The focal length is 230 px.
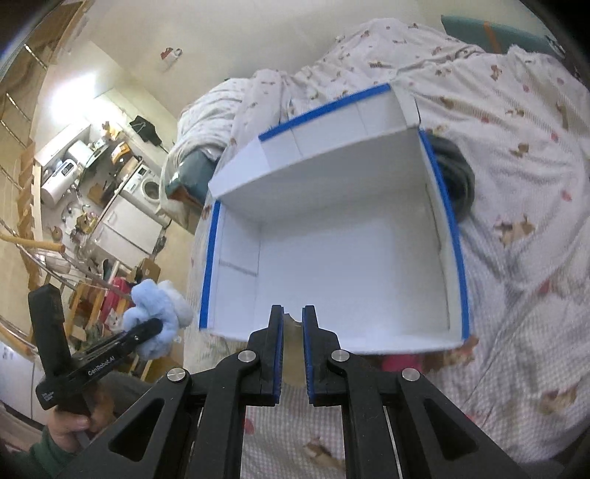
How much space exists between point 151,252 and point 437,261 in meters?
2.862

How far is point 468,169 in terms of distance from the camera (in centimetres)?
24.7

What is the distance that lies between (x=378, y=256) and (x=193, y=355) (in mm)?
444

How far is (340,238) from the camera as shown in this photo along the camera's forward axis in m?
0.355

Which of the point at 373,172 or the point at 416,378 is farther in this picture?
the point at 373,172

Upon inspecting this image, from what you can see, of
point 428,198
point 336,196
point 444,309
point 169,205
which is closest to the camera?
point 444,309

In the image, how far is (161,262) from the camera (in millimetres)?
2189

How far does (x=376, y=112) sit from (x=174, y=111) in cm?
176.8

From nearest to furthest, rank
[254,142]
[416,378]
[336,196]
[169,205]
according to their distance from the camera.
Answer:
[416,378] → [336,196] → [254,142] → [169,205]

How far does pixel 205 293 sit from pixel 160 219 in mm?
2831

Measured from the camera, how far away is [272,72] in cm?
101.7

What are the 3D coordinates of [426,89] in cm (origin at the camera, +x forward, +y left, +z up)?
(44.7, -39.5, 49.2)

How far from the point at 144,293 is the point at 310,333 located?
0.720 ft

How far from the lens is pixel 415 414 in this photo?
1.80 inches

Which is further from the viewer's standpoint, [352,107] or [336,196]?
[352,107]

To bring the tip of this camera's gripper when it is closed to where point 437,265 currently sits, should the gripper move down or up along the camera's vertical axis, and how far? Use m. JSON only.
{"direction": "up", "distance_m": 0.023}

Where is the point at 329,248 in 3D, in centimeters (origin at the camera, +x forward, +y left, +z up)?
(36.2, -5.7, 1.2)

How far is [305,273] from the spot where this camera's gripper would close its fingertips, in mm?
244

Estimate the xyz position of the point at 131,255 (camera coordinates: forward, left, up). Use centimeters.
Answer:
(211.6, 185.3, 0.0)

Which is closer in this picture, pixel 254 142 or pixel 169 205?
pixel 254 142

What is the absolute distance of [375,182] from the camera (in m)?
0.307

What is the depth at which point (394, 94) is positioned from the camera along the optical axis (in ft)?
1.109

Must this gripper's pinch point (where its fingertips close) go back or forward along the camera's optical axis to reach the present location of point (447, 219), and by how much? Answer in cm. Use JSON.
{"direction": "forward", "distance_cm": 4.1}

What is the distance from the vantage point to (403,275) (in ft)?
0.932

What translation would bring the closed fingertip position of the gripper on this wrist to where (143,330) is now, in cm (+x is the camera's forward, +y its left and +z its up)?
(7.1, 16.7, -4.6)

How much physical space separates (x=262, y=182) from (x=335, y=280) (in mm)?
184

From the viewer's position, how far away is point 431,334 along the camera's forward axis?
9.44 inches
